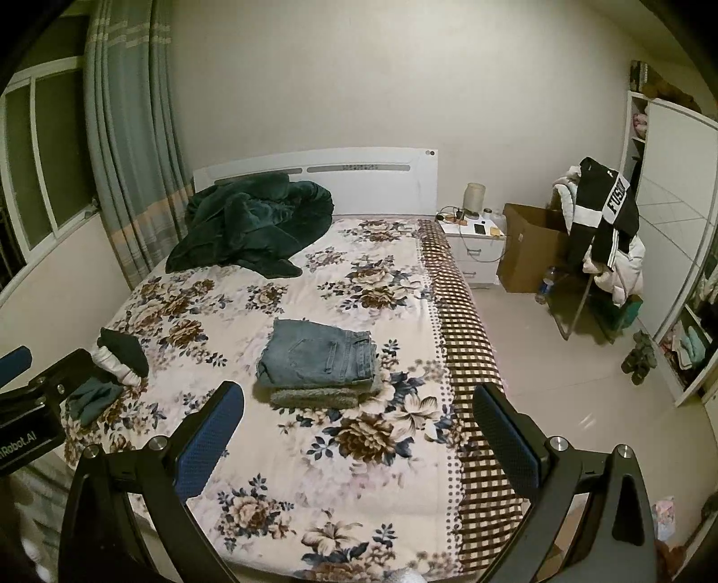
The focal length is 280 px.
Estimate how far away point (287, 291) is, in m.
1.188
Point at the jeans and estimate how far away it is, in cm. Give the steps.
Location: (321, 356)
Edges: (262, 353), (375, 355)
Apparent size = √((375 - 262)² + (355 - 353)²) = 113 px
Physical size ≈ 32.2 cm
Distance from the camera = focal length · physical size / apparent size = 280 · 32.2 / 113 = 79.8 cm
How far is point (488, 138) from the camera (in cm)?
153.7
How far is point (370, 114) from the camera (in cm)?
151.8
